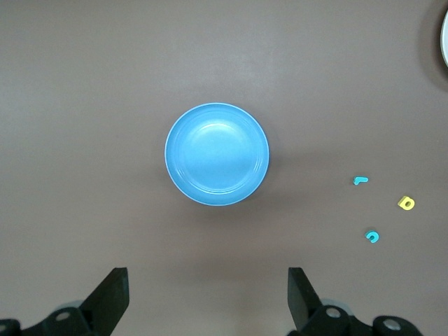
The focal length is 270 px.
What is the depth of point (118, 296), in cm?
13.6
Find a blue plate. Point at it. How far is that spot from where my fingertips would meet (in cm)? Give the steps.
Where the fingertips would meet: at (209, 273), depth ≈ 16.4 cm
Blue plate: at (217, 148), depth ≈ 52.5 cm
Ahead = object depth - fingertip depth = 52.5 - 16.4 = 36.1 cm
Right of the fingertips ≈ -0.7 cm
Down from the fingertips ≈ -10.5 cm
Total distance = √(ahead² + right² + down²) = √(36.1² + (-0.7)² + (-10.5)²) = 37.6 cm
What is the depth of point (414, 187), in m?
0.529
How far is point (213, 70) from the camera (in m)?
0.499
